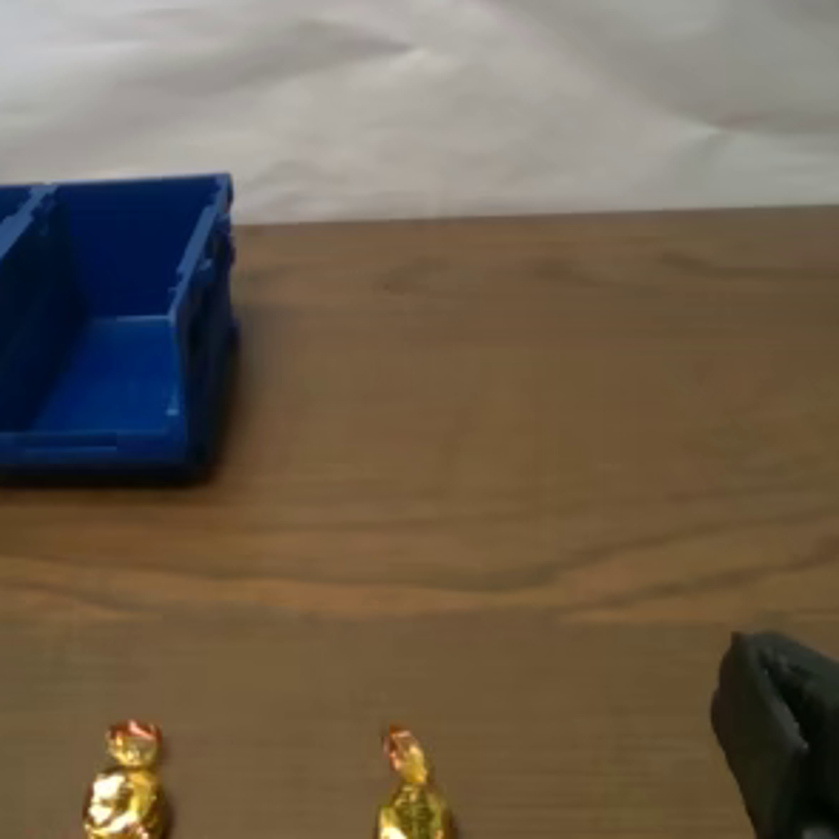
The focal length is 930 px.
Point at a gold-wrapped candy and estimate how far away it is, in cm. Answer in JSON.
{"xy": [123, 806], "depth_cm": 24.8}
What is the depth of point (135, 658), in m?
0.308
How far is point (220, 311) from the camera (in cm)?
41.6
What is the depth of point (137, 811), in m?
0.246
